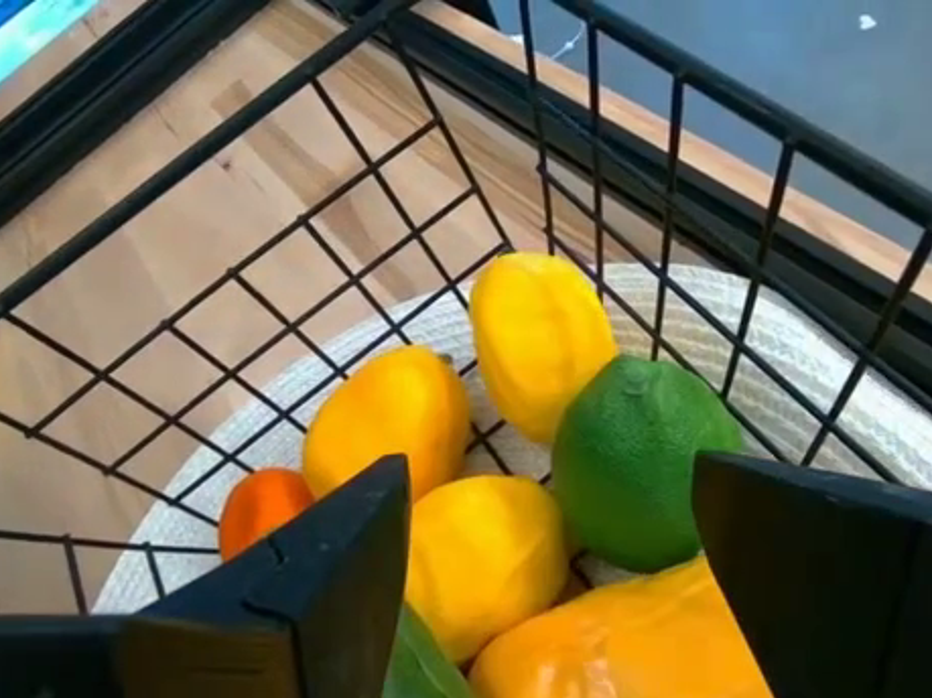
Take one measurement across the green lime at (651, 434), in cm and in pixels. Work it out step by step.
Physical size: about 5.6 cm
Edges: (600, 557), (679, 369)
Apparent size = sqrt((679 - 600)^2 + (557 - 369)^2) = 204 px
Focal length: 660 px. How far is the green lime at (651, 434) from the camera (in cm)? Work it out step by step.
Distance from the camera = focal length * physical size / apparent size = 660 * 5.6 / 204 = 18.1 cm
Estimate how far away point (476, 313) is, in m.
0.21
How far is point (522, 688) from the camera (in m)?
0.15
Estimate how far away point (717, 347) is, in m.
0.23
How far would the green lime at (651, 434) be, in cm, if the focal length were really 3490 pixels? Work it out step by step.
Distance from the camera = focal length * physical size / apparent size = 3490 * 5.6 / 204 = 95.8 cm
